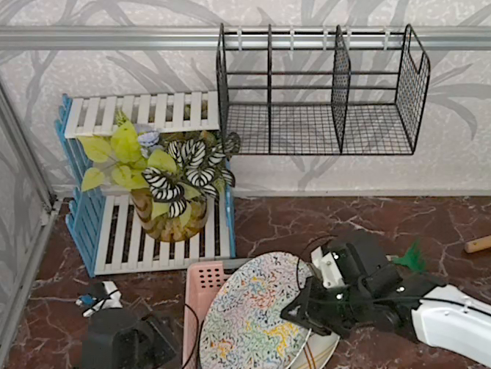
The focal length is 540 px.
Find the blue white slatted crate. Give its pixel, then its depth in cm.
(105, 236), 113.8 cm
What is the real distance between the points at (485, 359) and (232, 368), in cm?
44.3
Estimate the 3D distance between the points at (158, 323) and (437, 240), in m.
0.661
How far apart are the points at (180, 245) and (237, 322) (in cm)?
25.9
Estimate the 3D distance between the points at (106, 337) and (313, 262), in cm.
36.8
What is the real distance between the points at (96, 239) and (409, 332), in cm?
72.6
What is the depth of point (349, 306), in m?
0.749
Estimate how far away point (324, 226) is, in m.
1.180
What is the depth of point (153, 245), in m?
1.121
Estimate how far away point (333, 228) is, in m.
1.179
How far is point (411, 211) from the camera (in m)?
1.208
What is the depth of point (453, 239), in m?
1.159
